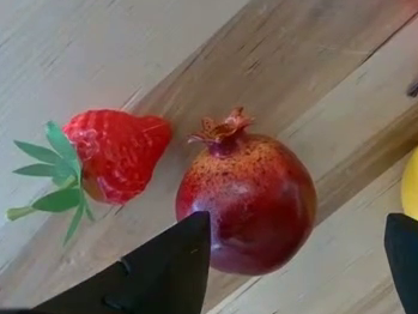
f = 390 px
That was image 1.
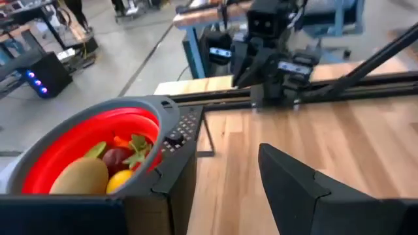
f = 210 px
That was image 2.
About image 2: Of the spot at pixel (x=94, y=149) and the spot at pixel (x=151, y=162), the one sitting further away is the spot at pixel (x=94, y=149).
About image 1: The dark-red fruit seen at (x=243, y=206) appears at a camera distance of 113 millimeters.
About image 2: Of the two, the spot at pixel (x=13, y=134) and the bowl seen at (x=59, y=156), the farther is the spot at pixel (x=13, y=134).
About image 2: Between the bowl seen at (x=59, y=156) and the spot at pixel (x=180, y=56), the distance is 2817 millimeters.
